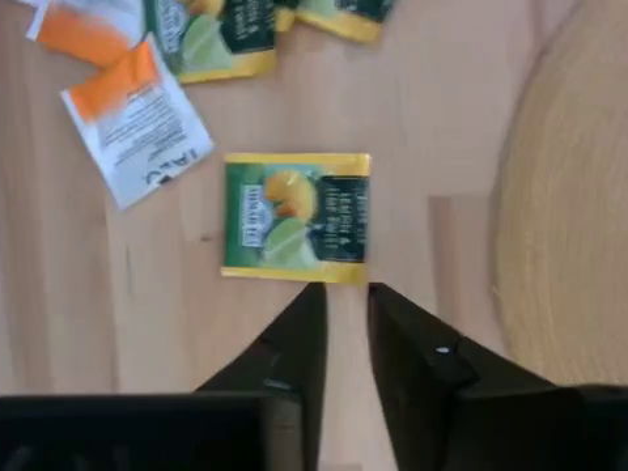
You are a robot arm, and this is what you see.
### In the picture, would the white-and-orange tea packet at x=134, y=113 be moved right or left to get to the yellow-green packet at x=296, y=194?
right

### Which side is the green Ahmad lime tea packet at x=351, y=18 on compared to the white-and-orange tea packet at x=134, y=113 in the image, right or left?
right

